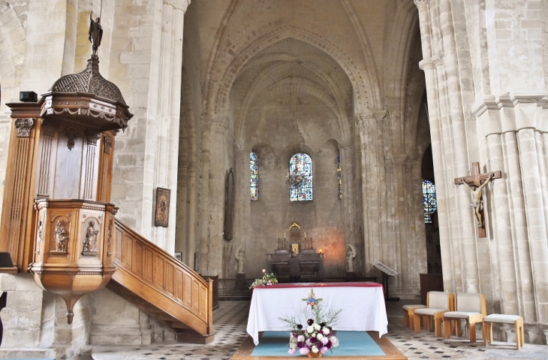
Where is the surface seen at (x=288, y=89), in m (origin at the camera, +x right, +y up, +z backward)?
(0.81, 4.99, -24.86)

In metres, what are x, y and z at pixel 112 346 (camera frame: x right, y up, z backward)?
(-2.65, -2.72, -7.36)

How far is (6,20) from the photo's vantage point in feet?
26.7

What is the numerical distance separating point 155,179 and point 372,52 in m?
12.1

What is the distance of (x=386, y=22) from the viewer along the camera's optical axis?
1702 centimetres

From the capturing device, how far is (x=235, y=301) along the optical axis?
16.4 meters

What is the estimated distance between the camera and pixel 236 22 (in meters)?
17.8

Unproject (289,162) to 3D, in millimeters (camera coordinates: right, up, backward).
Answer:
(914, 1025, -26656)

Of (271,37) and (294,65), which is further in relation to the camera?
(294,65)

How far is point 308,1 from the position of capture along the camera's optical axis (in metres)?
18.0

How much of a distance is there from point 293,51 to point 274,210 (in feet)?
29.5

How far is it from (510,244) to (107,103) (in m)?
6.91

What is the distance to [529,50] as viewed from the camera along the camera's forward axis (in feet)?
26.5

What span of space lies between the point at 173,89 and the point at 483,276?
7030 millimetres

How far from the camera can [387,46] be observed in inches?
678

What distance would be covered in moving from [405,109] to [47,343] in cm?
1480

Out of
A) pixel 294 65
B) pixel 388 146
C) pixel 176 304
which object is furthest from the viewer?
pixel 294 65

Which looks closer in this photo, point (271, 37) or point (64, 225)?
point (64, 225)

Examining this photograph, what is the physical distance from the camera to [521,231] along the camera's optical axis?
7.61 metres

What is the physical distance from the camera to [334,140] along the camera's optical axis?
84.4 ft

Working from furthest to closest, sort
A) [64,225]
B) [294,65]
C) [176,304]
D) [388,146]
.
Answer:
[294,65], [388,146], [176,304], [64,225]

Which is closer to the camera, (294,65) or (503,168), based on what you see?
(503,168)

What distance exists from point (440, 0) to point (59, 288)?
8.99 metres
